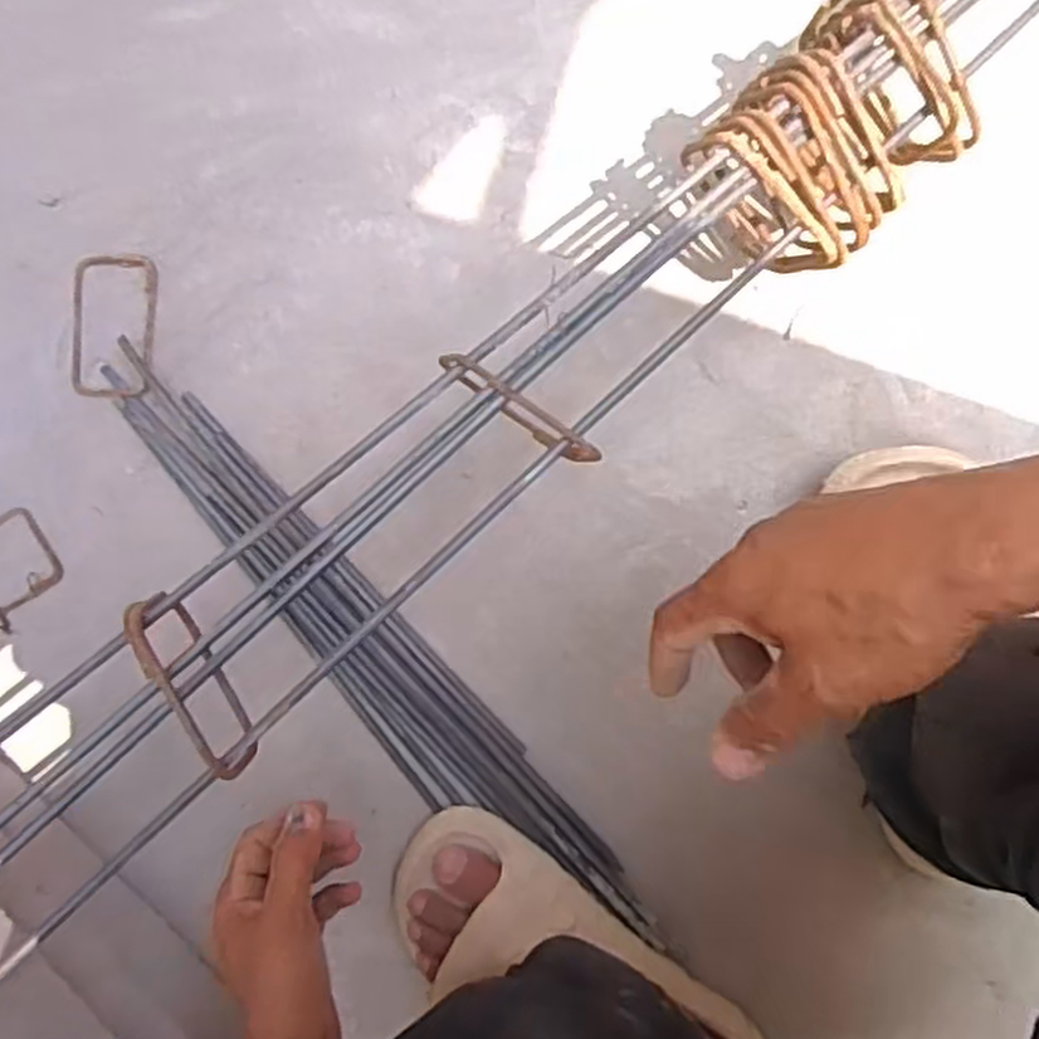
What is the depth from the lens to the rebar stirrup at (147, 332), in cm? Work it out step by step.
Edge pixels: (117, 254), (112, 399)
True span parallel to the image plane ≈ 10.4 cm
Apparent span = sqrt((117 - 112)^2 + (399 - 254)^2) = 145 px
Focal length ≈ 890 px
Depth = focal length * true span / apparent span = 890 * 10.4 / 145 = 63.8 cm
